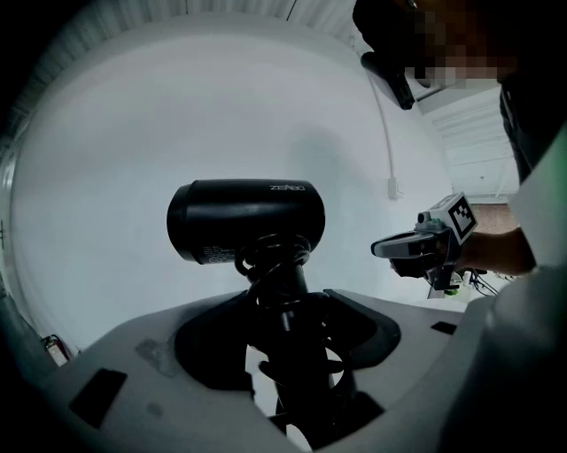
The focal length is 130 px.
which is deeper pixel (328, 242) or the hair dryer at (247, 222) pixel (328, 242)
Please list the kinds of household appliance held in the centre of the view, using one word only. Dryer
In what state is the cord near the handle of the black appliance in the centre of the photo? The cord is coiled.
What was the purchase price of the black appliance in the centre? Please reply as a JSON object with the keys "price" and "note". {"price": null, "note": "The price cannot be determined from the photo."}
From where this photo was taken, how far away is pixel (354, 158)? Answer in cm. Round it. 44 cm
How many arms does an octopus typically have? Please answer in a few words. Eight arms
